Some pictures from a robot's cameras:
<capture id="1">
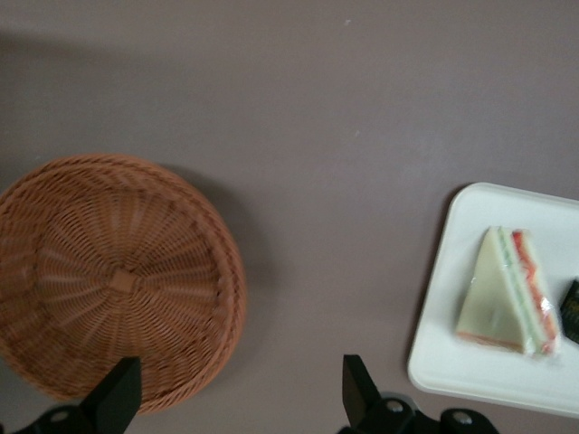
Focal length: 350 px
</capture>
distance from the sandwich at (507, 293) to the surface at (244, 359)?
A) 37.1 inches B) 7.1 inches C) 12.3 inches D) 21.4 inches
C
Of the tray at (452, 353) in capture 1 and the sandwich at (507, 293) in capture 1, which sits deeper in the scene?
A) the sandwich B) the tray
B
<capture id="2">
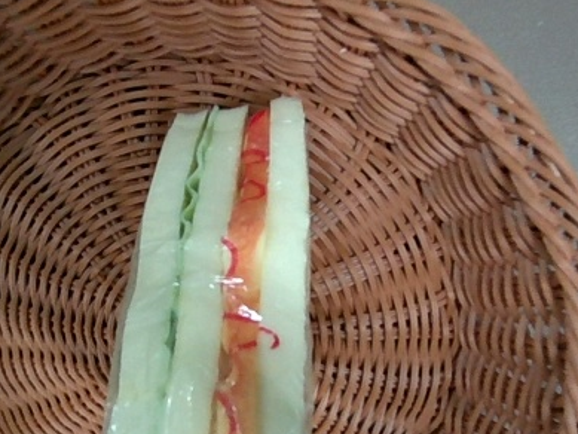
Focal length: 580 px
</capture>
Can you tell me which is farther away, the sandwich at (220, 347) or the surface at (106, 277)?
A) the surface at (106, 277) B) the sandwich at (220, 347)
A
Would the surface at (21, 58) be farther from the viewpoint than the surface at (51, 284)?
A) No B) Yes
A
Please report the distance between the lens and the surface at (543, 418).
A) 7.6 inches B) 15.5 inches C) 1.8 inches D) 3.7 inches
A
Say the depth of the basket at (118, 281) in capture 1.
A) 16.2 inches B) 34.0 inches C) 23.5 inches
A
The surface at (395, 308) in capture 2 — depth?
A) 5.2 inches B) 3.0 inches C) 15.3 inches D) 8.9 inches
D
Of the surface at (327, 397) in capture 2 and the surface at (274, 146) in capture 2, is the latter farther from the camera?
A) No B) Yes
A
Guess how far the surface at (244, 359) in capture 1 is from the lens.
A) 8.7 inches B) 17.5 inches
B
